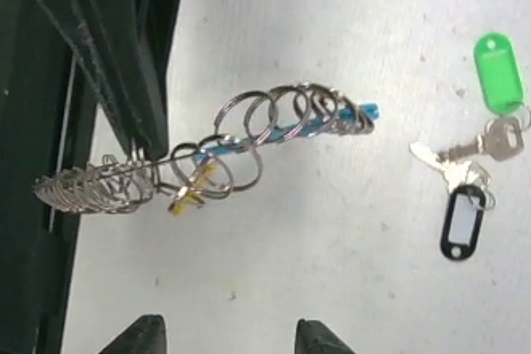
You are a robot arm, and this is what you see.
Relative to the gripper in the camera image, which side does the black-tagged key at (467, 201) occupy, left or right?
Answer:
right
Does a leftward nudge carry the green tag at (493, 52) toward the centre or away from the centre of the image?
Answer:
toward the centre
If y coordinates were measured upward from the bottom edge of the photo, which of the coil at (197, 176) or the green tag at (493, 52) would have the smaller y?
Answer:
the coil
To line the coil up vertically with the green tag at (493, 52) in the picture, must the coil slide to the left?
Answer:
no
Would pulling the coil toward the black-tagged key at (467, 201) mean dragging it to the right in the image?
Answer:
yes
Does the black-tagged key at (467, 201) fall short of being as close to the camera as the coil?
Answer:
yes
